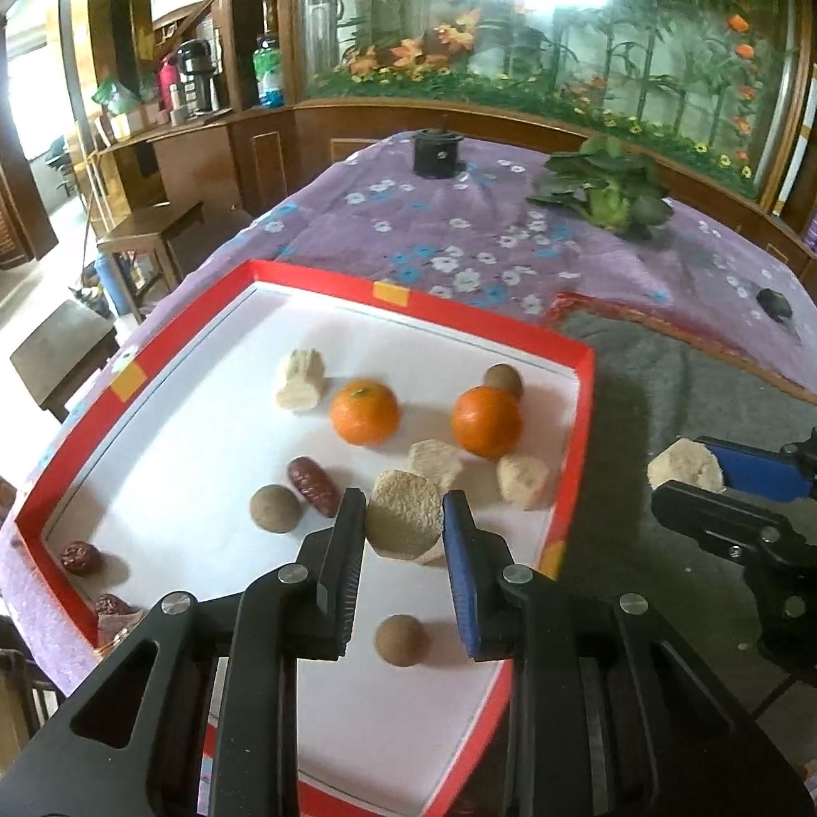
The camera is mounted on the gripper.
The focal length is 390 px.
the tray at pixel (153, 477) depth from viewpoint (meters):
0.183
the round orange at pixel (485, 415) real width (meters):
0.034
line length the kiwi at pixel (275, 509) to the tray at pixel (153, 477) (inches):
3.6
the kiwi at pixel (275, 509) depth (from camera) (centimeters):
15.5
